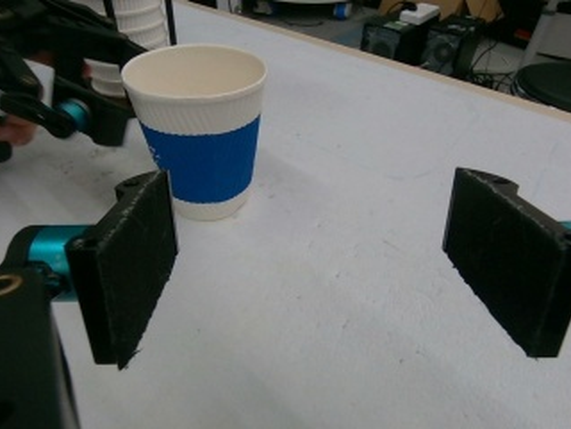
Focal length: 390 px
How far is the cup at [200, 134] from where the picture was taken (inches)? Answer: around 8.2 inches
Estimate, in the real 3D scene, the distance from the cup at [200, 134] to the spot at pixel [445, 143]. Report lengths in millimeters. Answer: around 226 millimeters
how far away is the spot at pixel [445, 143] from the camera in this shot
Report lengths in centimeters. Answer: around 33.8 centimeters
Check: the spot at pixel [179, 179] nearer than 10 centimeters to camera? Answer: nope
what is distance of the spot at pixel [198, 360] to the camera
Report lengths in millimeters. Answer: around 185 millimeters
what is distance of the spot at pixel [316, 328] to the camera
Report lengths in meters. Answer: around 0.200 meters
